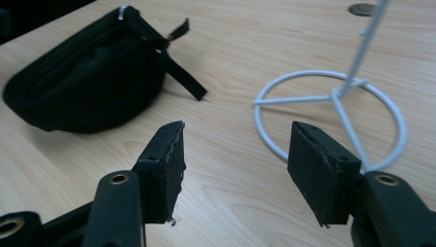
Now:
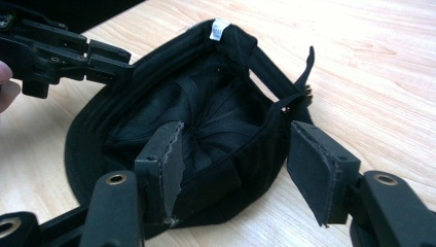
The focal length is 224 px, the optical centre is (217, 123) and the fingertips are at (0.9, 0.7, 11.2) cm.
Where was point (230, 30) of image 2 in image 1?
[128, 10]
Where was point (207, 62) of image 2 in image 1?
[123, 39]
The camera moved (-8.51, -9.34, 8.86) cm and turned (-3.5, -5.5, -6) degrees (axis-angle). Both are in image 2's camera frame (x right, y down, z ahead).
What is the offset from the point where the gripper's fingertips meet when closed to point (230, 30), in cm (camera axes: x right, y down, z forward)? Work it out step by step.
In image 1: (128, 10)
Lens distortion: small
Without the rotation = (128, 10) rotated by (3.5, 5.5, 6) degrees = (162, -12)
Parallax in x = 162 - 230 = -68 px
Pixels from centre = 162 - 217 = -55 px
Depth = (focal length × move right - pixels from centre × move ahead) / parallax = (224 × (-8.51) - (-55) × 8.86) / (-68) = (-1906.24 - (-487.3)) / (-68) = -1418.94 / (-68) = 20.9 cm
Right of the camera = (x - centre x) × depth / focal length = (230 - 217) × 20.9 / 224 = 1.2 cm
Down from the camera = (y - centre y) × depth / focal length = (30 - 123) × 20.9 / 224 = -8.7 cm
Offset = (right, down, depth) - fingertips = (1.2, -8.7, 20.9) - (0.9, 0.7, 11.2) = (0.3, -9.4, 9.7) cm
Would closing now pinch that exact spot? no
